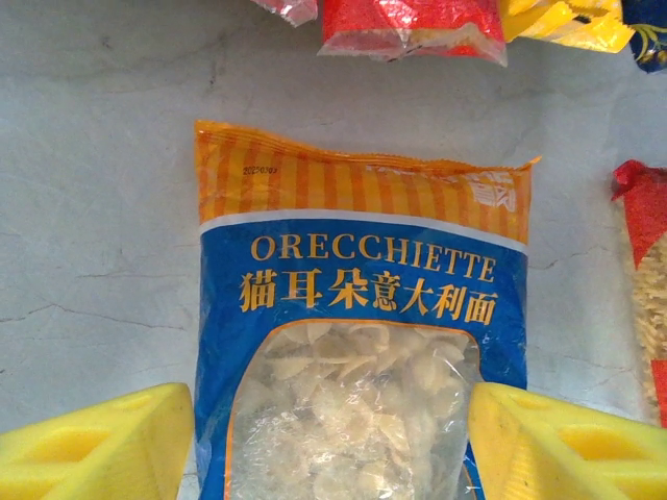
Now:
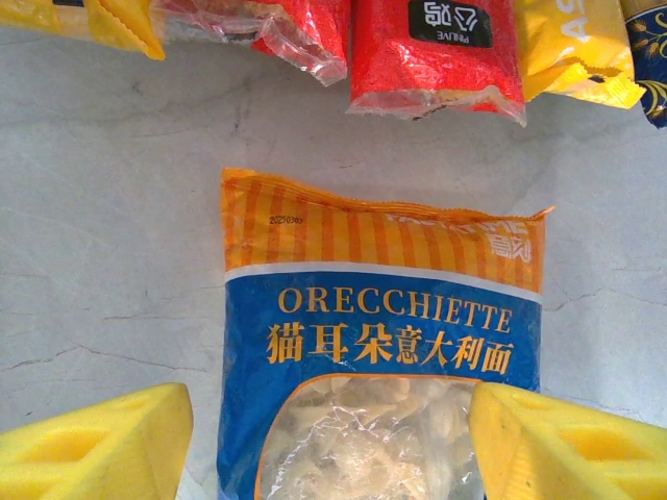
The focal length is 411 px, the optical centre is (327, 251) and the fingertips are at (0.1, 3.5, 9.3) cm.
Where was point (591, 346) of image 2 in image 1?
[582, 305]
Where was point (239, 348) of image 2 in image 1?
[212, 299]
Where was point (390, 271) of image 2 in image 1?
[366, 217]
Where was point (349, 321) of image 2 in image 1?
[323, 267]
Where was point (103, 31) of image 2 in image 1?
out of view
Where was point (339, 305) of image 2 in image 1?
[313, 251]
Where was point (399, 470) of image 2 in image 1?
[377, 417]
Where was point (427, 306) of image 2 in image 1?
[405, 252]
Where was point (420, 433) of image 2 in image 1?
[400, 382]
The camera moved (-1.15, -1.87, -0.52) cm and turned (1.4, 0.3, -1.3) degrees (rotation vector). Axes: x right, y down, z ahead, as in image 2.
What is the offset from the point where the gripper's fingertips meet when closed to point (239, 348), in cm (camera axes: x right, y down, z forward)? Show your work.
Match in image 1: (212, 299)
Lens distortion: small
Without the rotation = (212, 299) rotated by (-1.4, -0.3, 1.3) degrees = (208, 307)
Shift in y = 307 - 348 = -41 px
Pixels from centre = 307 - 251 = 56 px
Depth = (focal length * move down - pixels from centre * move ahead) / shift = (411 * (-1.87) - 56 * (-0.52)) / (-41) = (-768.57 - (-29.12)) / (-41) = -739.45 / (-41) = 18.0 cm
Right of the camera = (x - centre x) * depth / focal length = (239 - 327) * 18.0 / 411 = -3.9 cm
Down from the camera = (y - centre y) * depth / focal length = (348 - 251) * 18.0 / 411 = 4.2 cm
Offset = (right, down, depth) - fingertips = (-3.9, 4.2, 18.0) - (0.1, 3.5, 9.3) = (-4.0, 0.7, 8.7) cm
Between the fingers? no
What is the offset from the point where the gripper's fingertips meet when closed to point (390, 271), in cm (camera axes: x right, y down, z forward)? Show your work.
Match in image 1: (366, 217)
Lens distortion: small
Without the rotation = (366, 217) rotated by (-1.4, -0.3, 1.3) degrees = (364, 228)
Shift in y = 228 - 271 = -43 px
Pixels from centre = 228 - 251 = -23 px
Depth = (focal length * move down - pixels from centre * move ahead) / shift = (411 * (-1.87) - (-23) * (-0.52)) / (-43) = (-768.57 - 11.96) / (-43) = -780.53 / (-43) = 18.2 cm
Right of the camera = (x - centre x) * depth / focal length = (390 - 327) * 18.2 / 411 = 2.8 cm
Down from the camera = (y - centre y) * depth / focal length = (271 - 251) * 18.2 / 411 = 0.9 cm
Offset = (right, down, depth) - fingertips = (2.8, 0.9, 18.2) - (0.1, 3.5, 9.3) = (2.7, -2.6, 8.9) cm
Between the fingers? no
